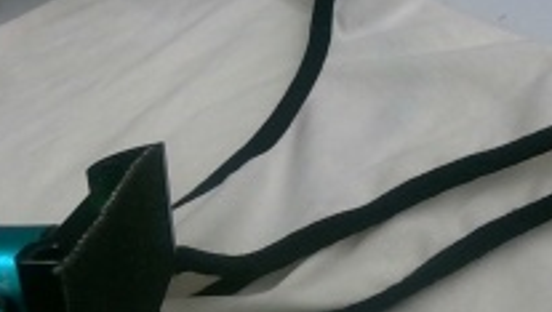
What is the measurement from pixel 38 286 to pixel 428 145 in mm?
137

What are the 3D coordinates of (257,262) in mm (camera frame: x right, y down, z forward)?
(-5, 29, 157)

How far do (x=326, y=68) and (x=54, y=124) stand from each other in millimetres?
112

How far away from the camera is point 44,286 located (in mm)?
69

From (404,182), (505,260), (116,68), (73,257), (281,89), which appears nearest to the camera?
(73,257)

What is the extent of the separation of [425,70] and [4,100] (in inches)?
7.23

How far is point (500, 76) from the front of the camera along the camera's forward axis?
20.4 cm

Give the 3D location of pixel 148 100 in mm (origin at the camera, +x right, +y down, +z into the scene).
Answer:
(-52, -23, 242)

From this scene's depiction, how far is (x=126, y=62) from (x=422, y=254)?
176mm

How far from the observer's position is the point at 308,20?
0.268 m

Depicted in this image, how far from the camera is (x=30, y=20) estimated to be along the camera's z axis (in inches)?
12.97

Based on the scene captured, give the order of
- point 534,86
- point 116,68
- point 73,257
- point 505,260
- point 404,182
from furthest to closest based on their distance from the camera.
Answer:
point 116,68
point 534,86
point 404,182
point 505,260
point 73,257

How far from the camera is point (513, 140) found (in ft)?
0.577

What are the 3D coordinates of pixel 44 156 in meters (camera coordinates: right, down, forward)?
(-0.087, 0.000, 0.224)

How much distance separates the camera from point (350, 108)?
8.19 inches

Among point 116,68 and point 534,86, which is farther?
point 116,68

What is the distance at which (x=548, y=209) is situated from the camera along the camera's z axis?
0.151 meters

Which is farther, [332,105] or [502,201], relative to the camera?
[332,105]

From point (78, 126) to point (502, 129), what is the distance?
0.522ft

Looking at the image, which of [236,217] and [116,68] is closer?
[236,217]

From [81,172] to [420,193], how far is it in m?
0.120

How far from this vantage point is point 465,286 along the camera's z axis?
5.49 inches

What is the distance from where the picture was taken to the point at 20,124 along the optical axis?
0.247 metres
